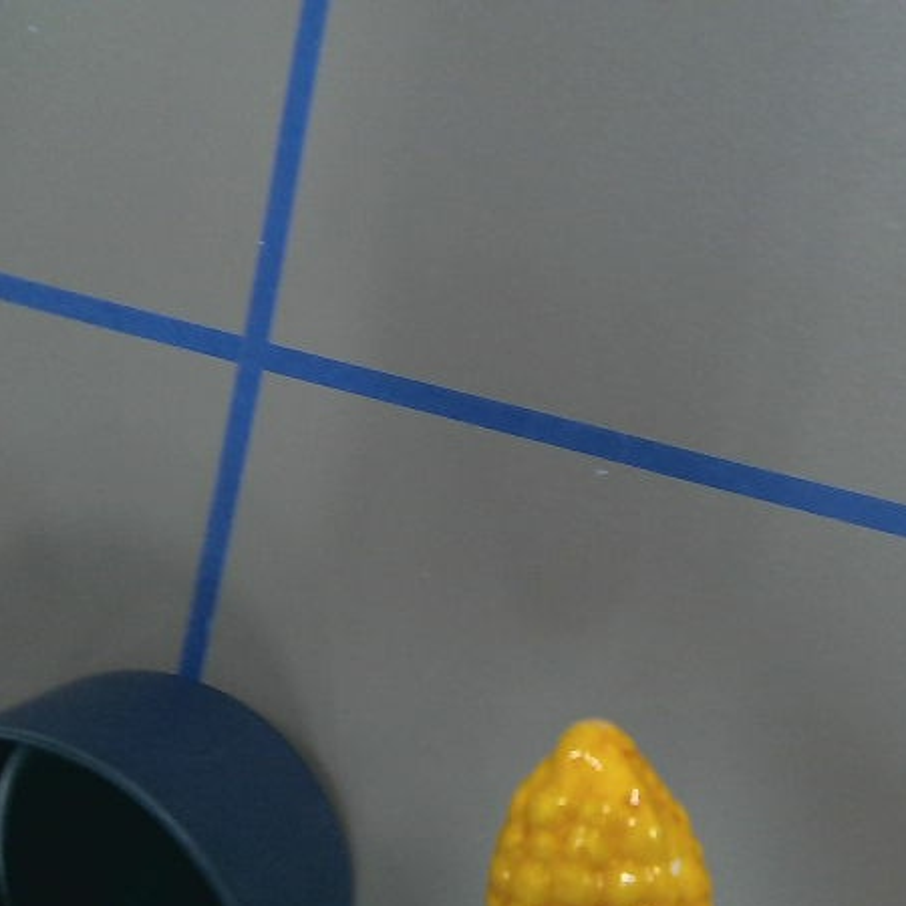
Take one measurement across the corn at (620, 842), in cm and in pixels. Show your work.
True size ≈ 3.4 cm
Endpoints: (498, 842), (699, 842)
Size in the image = 699 − 498 = 201 px
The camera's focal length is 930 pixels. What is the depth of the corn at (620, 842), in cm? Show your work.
Distance = focal length × true size ÷ size in the image = 930 × 3.4 ÷ 201 = 15.7 cm
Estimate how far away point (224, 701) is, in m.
0.341
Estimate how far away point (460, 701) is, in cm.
33.4
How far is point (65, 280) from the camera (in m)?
0.354
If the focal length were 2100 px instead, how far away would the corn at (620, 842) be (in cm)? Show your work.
Distance = focal length × true size ÷ size in the image = 2100 × 3.4 ÷ 201 = 35.5 cm
